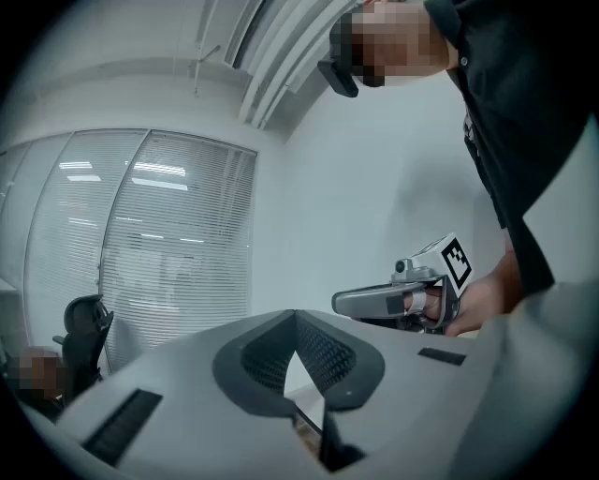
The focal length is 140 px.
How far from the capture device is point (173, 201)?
0.859 metres

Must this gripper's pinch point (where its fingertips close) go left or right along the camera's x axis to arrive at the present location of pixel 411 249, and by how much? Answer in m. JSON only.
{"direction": "right", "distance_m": 0.403}

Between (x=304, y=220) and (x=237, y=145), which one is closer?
(x=304, y=220)

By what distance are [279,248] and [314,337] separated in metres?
1.137

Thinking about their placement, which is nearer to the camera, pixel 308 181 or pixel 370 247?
pixel 370 247

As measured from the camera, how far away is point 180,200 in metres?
0.889

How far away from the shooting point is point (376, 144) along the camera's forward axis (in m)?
0.595

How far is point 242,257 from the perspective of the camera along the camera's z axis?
1078 millimetres

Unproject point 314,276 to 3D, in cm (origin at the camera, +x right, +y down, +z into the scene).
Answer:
(9.8, 21.2, 82.2)

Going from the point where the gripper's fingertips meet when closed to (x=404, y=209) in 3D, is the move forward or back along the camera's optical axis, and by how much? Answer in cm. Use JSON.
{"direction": "forward", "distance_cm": 36.2}

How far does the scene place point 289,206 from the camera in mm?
1213

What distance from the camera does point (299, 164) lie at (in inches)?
47.20

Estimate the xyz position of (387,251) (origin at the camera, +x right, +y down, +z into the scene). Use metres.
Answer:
(0.353, 0.045, 0.510)

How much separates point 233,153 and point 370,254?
1487 millimetres

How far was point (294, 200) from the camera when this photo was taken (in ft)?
3.826

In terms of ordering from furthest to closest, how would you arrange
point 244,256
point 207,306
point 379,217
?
point 244,256 > point 207,306 > point 379,217

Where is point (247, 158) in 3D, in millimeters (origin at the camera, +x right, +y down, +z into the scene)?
(-522, -837, 1285)

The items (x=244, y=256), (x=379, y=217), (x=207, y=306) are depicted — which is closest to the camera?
(x=379, y=217)

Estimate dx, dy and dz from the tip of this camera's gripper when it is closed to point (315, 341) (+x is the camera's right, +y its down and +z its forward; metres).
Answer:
(0.003, 0.012, -0.031)

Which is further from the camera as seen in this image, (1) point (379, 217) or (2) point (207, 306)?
(2) point (207, 306)

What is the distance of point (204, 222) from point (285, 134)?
60.03 inches

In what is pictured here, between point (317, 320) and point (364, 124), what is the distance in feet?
3.368

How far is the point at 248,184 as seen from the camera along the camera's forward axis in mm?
1237

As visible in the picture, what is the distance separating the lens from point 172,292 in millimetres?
740

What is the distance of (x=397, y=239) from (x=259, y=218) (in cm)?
101.4

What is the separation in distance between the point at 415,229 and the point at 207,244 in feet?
4.030

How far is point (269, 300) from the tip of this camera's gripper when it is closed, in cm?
105.8
